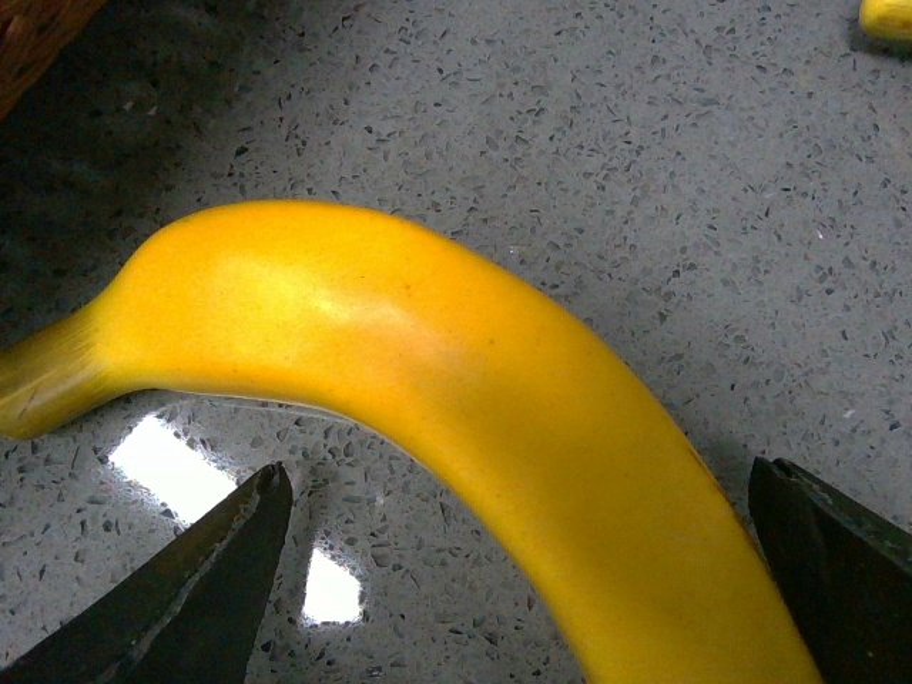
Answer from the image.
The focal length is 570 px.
<question>In photo terms, if a rope tied to the basket at (36,27) is pulled rightwards, does the basket at (36,27) move away from the centre or toward the centre?</question>
<answer>toward the centre</answer>
<question>Would cropping away the left half of this picture keep the part of the basket at (36,27) in view?</question>
<answer>no</answer>
